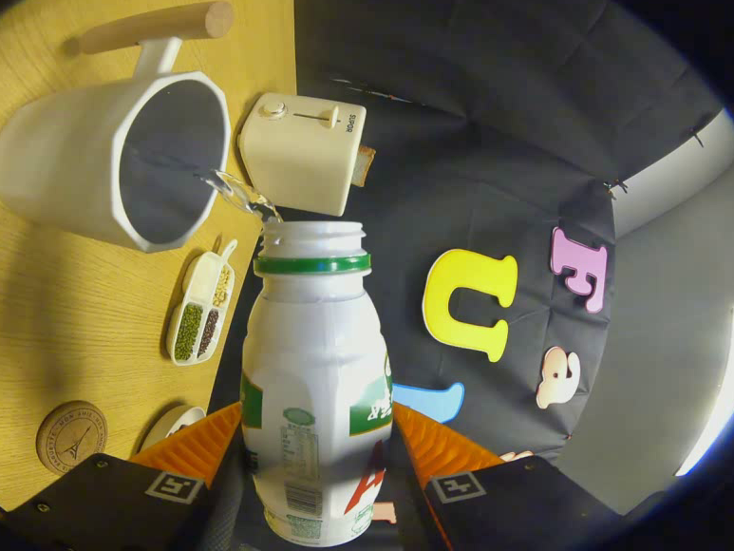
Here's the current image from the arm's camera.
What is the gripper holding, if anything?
It is holding a white bottle with green markings between its orange fingers.
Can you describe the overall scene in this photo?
A gripper camera looks out over a light wooden surface with kitchen items on it, including a toaster, a divided dish of grains or beans and a white container with a wooden handle. Clear liquid is coming from the container at the mouth of a white bottle. Behind them is a dark backdrop with colorful letters on it.
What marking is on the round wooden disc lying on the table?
It has a dark line design in the middle with lettering around it.
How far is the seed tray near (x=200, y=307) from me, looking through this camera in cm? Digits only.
34.3
